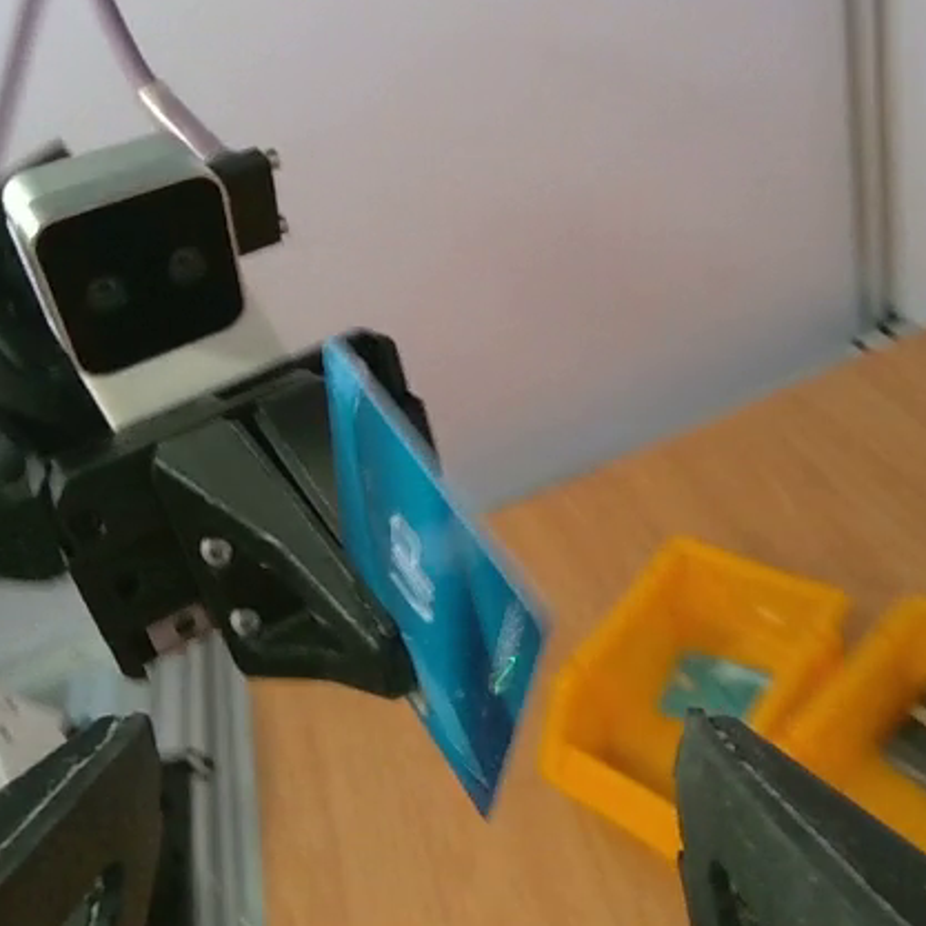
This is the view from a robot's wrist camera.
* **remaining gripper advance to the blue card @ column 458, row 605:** 3.4 cm
